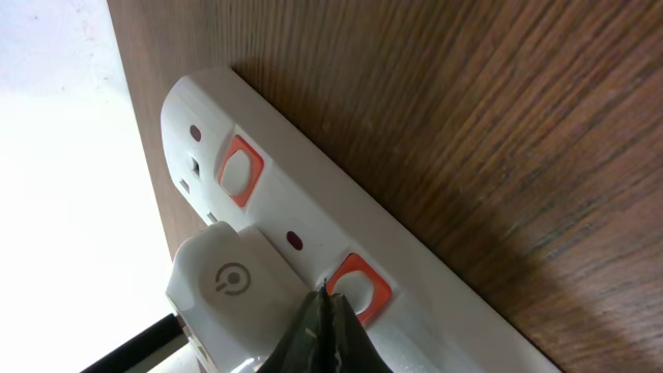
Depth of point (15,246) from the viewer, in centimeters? Around 26.2 cm.
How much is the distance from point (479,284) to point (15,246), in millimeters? Straight line: 335 mm.
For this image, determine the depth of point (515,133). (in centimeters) About 7.0 cm.
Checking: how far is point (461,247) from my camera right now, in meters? It's roughly 0.093 m from the lens.
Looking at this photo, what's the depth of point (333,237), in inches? Depth: 3.7 in.
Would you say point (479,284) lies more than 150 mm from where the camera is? no
